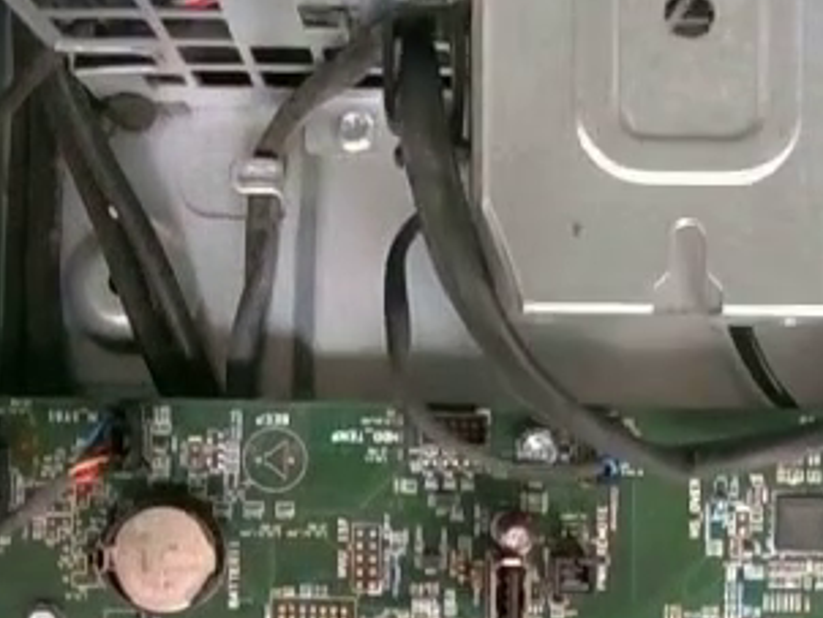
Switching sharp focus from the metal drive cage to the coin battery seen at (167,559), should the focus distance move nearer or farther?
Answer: farther
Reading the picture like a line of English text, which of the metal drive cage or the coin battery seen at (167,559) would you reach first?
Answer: the coin battery
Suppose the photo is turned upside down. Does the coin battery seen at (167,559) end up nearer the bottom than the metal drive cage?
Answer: no
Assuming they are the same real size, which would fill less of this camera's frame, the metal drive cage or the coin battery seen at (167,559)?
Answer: the coin battery
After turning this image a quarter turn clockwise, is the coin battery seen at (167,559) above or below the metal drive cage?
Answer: above
